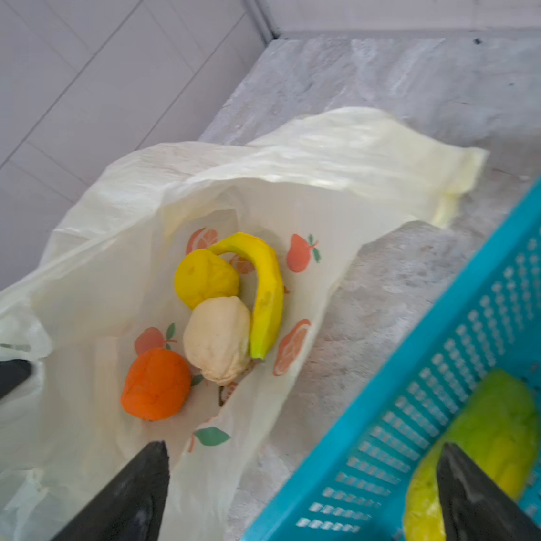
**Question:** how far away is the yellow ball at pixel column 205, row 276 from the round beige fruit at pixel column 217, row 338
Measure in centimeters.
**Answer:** ~7.6 cm

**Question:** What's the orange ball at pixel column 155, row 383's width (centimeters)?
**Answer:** Just about 6.5 cm.

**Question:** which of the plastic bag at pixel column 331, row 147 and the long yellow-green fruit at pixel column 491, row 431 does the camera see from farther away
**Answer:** The long yellow-green fruit is farther.

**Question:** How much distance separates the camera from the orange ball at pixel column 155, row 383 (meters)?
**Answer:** About 0.328 m from the camera.

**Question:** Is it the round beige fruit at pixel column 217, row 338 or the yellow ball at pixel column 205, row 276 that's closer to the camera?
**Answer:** The round beige fruit, I think.

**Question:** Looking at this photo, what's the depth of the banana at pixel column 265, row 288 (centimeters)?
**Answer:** I'd estimate 33.2 cm.

